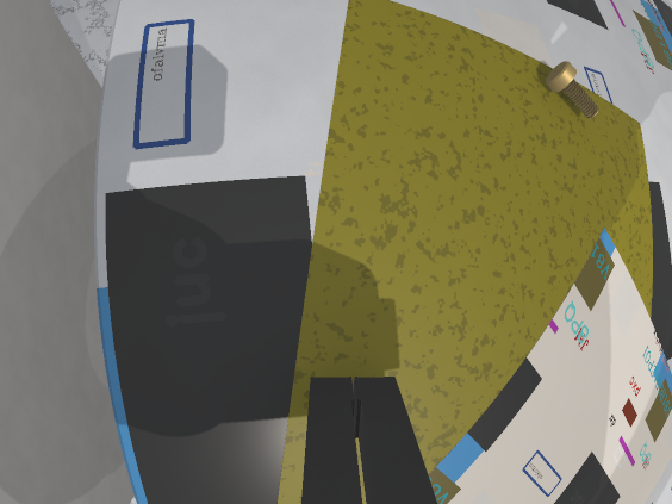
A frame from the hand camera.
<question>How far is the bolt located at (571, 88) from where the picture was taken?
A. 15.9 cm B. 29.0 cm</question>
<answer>A</answer>
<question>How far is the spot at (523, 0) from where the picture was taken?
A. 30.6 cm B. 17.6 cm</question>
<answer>B</answer>
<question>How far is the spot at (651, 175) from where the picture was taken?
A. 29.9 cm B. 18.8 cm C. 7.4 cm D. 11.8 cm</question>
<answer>B</answer>
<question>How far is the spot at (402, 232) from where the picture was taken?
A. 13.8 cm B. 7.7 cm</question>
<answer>A</answer>
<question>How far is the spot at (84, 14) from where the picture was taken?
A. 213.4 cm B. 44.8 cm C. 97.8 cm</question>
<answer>C</answer>
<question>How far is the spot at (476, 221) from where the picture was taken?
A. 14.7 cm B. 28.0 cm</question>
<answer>A</answer>
